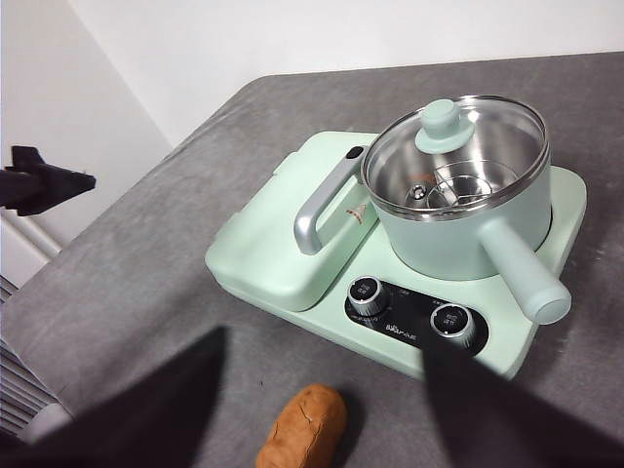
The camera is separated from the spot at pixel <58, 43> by 49.1 inches.
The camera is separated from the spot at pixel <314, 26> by 34.9 inches.
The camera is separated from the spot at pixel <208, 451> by 17.1 inches.
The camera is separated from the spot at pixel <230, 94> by 47.5 inches.
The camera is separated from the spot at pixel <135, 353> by 22.5 inches.
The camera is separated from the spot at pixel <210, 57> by 44.6 inches.
